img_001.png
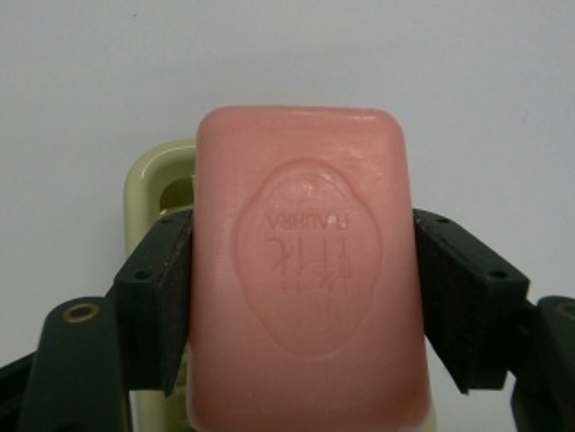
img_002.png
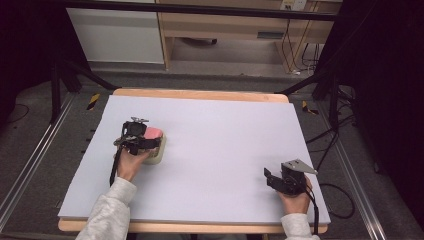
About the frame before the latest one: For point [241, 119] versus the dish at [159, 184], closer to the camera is point [241, 119].
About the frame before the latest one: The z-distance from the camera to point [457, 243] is 8.2 cm.
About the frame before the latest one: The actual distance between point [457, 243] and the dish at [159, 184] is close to 10.4 cm.
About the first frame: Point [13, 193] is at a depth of 16.1 cm.
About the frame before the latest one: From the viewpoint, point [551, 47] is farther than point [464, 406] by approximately 8.0 cm.
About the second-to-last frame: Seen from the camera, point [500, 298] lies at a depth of 7.0 cm.
